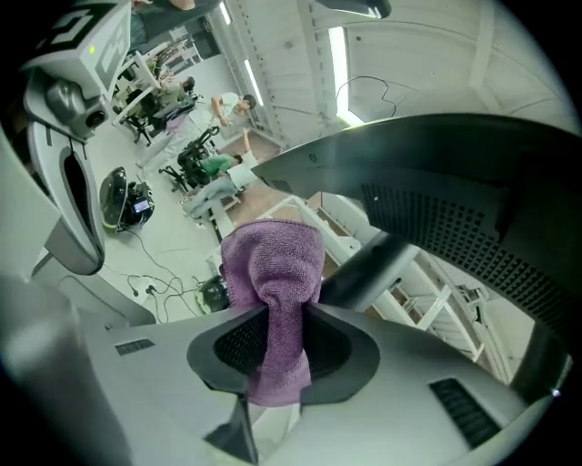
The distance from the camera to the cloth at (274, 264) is 0.10 metres.
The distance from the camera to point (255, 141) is 3.94 metres.
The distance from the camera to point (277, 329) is 0.09 metres.
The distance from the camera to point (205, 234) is 2.13 metres.
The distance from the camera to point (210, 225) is 2.62 metres.
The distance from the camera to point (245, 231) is 0.11 metres.
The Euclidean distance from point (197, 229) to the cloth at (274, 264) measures 2.36 metres.
